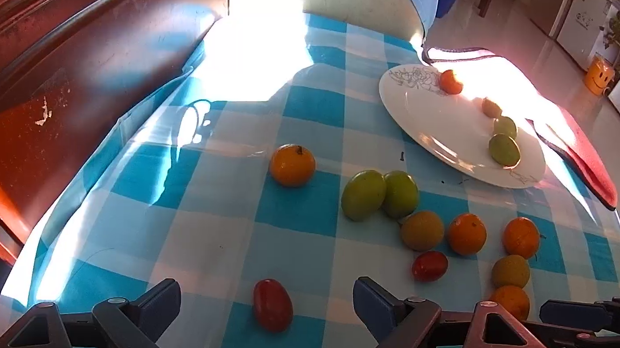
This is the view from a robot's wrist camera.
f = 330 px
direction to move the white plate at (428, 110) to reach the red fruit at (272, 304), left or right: left
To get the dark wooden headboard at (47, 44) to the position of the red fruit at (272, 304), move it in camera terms 13 centimeters to the right, 15 centimeters down and 2 centimeters forward.
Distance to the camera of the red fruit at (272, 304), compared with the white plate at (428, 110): closer.
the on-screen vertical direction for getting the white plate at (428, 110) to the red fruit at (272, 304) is down
